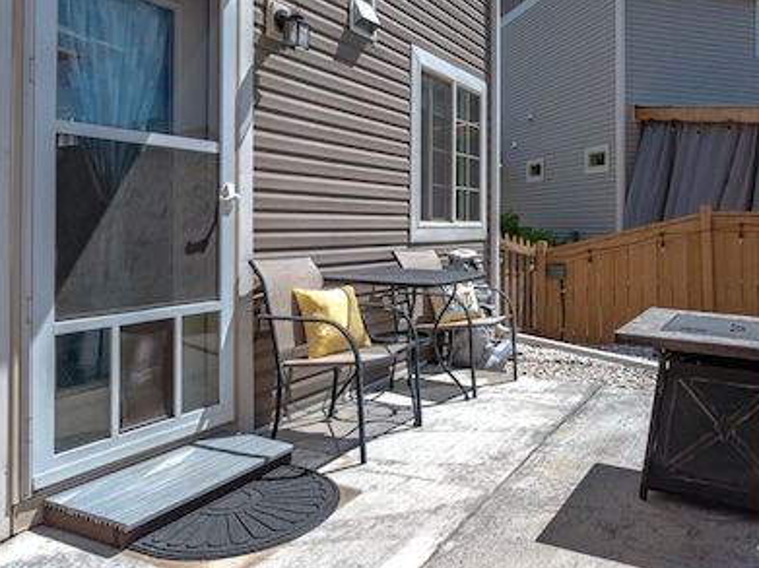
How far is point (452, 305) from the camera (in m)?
4.738
